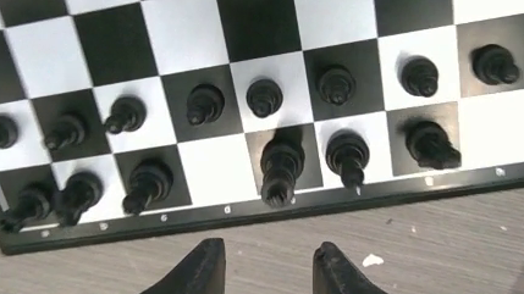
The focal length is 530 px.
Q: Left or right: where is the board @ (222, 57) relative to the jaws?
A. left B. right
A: A
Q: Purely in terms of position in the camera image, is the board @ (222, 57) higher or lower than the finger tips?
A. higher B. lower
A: A
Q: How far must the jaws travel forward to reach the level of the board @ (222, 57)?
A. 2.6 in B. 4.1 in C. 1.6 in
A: B
